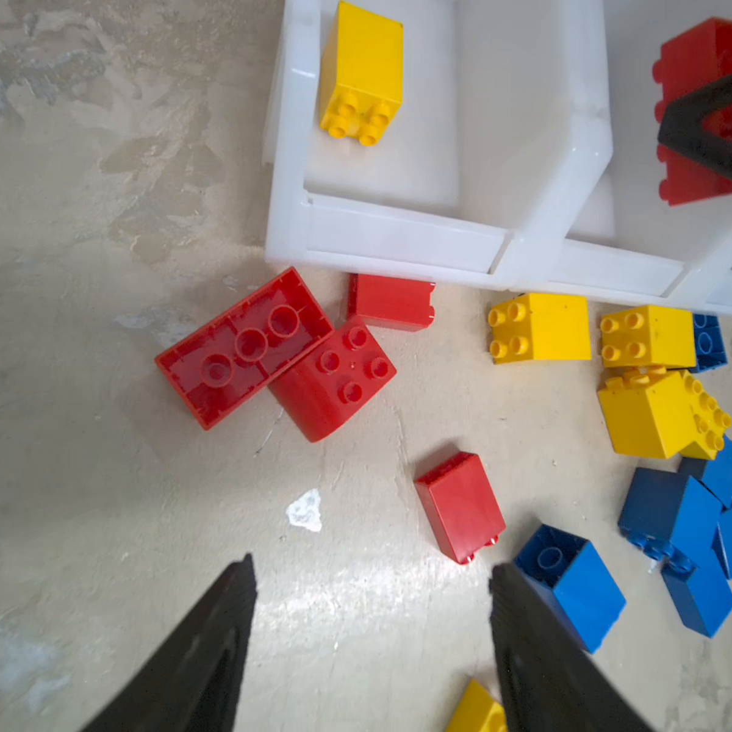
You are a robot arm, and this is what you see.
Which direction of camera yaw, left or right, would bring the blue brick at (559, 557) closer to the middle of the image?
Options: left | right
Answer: right
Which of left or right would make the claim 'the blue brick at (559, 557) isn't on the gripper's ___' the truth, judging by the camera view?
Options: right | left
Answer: left
